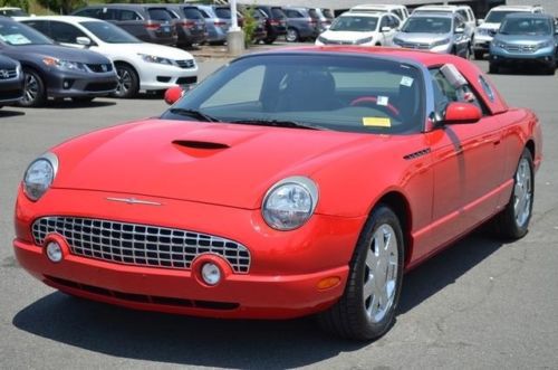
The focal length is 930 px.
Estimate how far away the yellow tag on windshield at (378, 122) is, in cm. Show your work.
Opposite edges: (362, 121), (391, 122)
Actual size ≈ 17.0 cm
Size in pixels = √((391 - 362)² + (122 - 121)²) = 29 px
Depth = focal length × actual size / size in pixels = 930 × 17.0 / 29 = 545.2 cm
